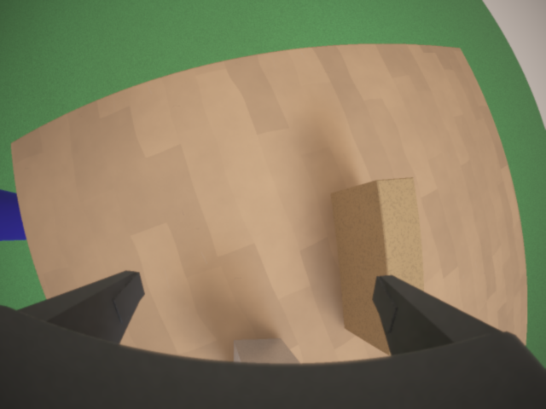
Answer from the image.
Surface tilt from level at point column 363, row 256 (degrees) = 90 deg
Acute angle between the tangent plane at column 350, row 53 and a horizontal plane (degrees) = 0 deg
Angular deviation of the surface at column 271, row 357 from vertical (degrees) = 0 deg
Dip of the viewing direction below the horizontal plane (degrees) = 74 deg
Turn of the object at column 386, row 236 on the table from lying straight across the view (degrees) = 83 deg
